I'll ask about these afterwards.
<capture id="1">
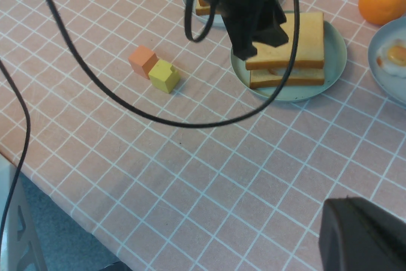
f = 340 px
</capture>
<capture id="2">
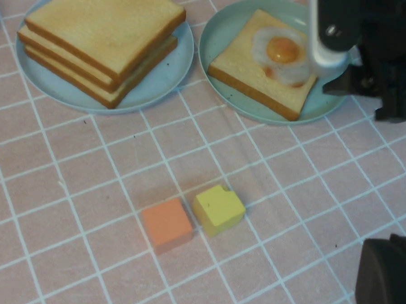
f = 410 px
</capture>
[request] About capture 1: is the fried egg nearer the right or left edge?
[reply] Right
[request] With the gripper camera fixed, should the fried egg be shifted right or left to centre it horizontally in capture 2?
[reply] Left
